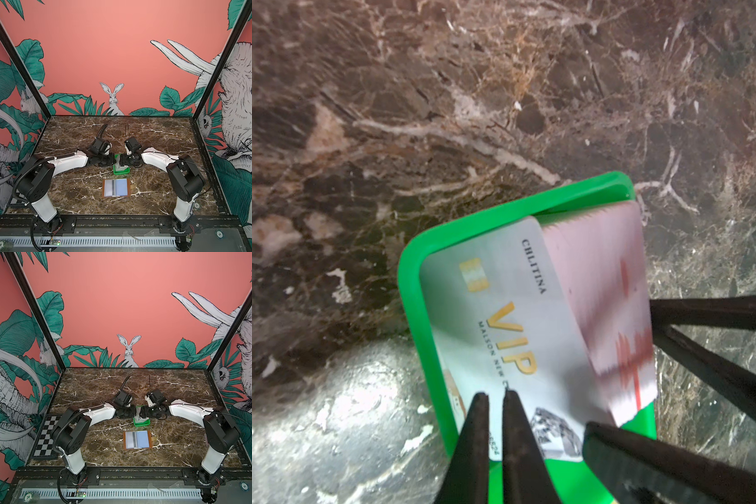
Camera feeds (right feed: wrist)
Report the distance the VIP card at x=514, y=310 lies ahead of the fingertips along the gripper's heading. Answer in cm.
In the pointing direction, the distance still to close between the jaws and the VIP card at x=514, y=310 is 1.4 cm.

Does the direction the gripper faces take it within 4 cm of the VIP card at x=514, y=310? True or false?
True

